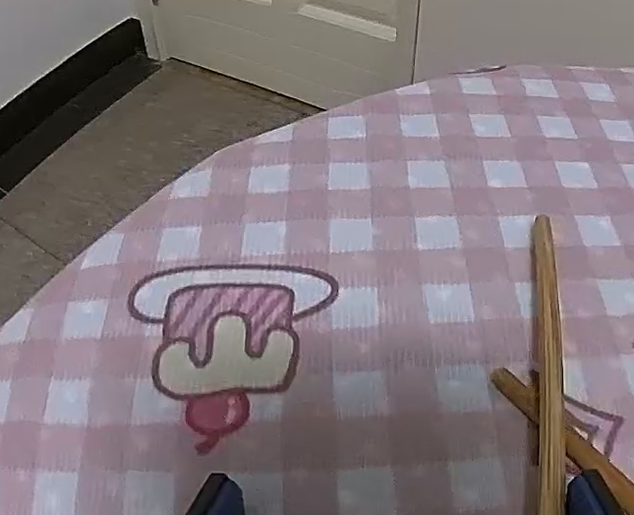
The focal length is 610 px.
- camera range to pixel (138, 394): 0.138 meters
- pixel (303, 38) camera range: 1.244 meters
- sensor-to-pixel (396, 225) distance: 0.167 meters
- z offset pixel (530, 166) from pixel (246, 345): 0.036 meters
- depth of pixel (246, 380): 0.139 meters
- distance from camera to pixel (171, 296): 0.156 meters
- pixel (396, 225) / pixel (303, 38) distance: 1.172 meters
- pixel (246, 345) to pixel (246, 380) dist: 0.010 meters
